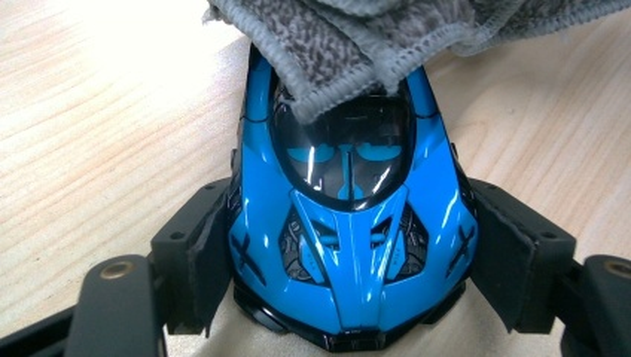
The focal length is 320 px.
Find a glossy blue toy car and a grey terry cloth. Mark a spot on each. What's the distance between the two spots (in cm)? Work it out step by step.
Glossy blue toy car: at (353, 223), depth ≈ 7.6 cm
Grey terry cloth: at (340, 46), depth ≈ 7.9 cm
Difference in the image plane ≈ 4.3 cm
Depth difference = 7.9 - 7.6 = 0.3 cm
Straight-line distance = √(difference in the image plane² + depth difference²) = √(4.3² + 0.3²) = 4.3 cm
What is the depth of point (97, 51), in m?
0.152
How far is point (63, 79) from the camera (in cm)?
14.3
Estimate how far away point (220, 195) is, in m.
0.082
